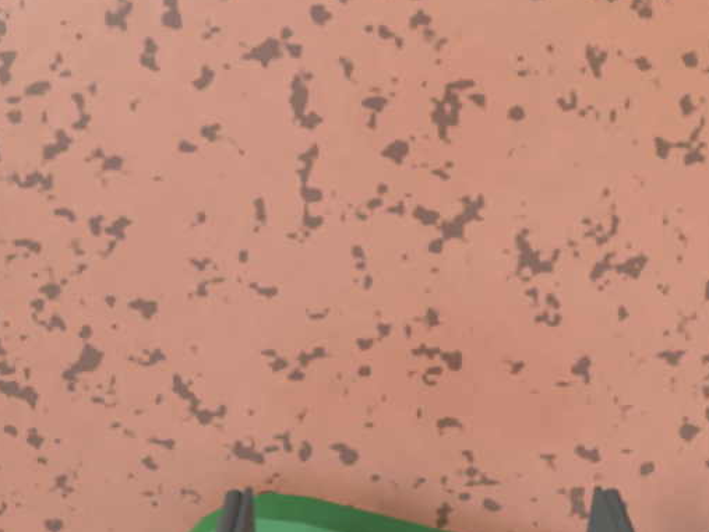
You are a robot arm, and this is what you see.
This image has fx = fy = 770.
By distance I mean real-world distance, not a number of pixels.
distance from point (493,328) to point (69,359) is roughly 9.1 centimetres
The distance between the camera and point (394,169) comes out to 15.8 centimetres.
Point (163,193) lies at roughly 16.4 centimetres from the camera.
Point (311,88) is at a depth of 15.7 centimetres.
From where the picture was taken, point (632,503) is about 16.6 centimetres away.
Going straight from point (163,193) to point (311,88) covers 3.8 centimetres.
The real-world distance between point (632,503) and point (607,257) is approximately 5.6 centimetres.
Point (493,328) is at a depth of 16.2 centimetres.
